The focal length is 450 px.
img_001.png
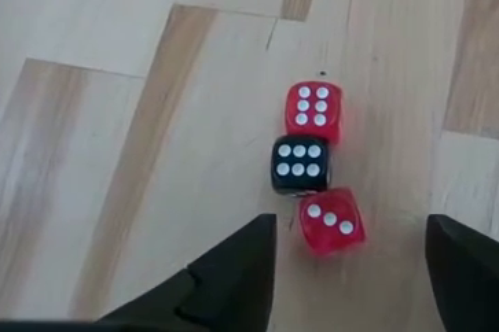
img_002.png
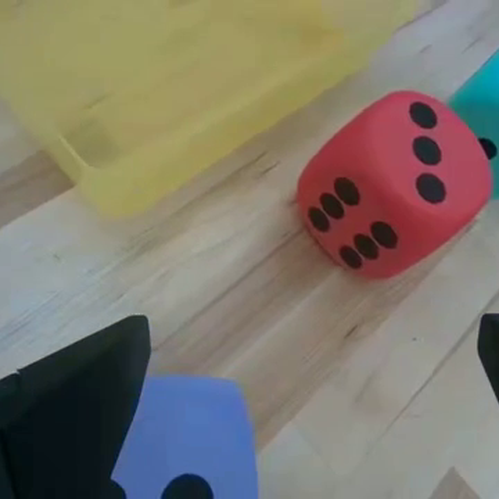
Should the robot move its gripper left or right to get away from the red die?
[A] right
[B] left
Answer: B
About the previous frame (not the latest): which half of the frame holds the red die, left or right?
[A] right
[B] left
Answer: A
